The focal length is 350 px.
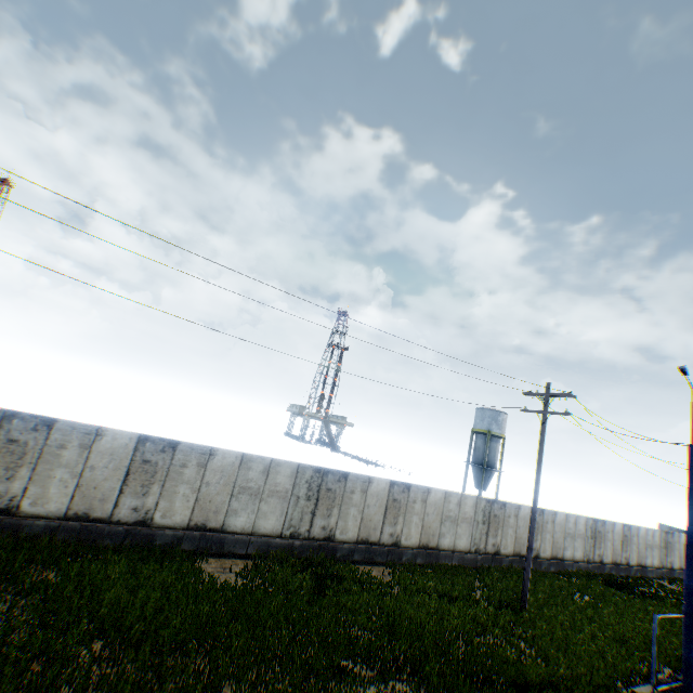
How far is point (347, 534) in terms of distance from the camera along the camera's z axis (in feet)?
50.8

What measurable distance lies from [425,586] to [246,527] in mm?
7828

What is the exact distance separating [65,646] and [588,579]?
26183 millimetres

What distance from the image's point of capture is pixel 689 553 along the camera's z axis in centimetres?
1118

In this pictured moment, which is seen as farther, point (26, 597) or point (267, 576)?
point (267, 576)

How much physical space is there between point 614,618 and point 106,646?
776 inches

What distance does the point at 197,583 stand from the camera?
1042 cm

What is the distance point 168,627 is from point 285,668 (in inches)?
114

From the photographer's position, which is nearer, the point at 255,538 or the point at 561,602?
the point at 255,538

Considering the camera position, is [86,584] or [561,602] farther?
[561,602]

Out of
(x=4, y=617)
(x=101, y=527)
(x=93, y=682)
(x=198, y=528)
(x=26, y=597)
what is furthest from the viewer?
(x=198, y=528)

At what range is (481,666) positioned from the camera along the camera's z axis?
9.80 metres

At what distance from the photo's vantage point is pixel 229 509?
13.2 m

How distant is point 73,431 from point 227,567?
6995mm

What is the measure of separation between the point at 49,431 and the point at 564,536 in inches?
1114

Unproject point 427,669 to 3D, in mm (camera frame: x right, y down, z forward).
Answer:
(2119, 8490, 9102)

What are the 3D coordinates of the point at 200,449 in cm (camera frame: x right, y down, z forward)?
(-545, 387, 1296)

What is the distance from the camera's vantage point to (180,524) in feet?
40.8

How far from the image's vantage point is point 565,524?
23.0m

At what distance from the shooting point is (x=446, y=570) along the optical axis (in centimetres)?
1717

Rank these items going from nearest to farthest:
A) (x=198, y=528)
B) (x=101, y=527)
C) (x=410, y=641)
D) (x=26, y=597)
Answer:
(x=26, y=597) < (x=410, y=641) < (x=101, y=527) < (x=198, y=528)

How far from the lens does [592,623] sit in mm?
14352

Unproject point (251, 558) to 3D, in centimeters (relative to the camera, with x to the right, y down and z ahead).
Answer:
(-368, 823, 1347)
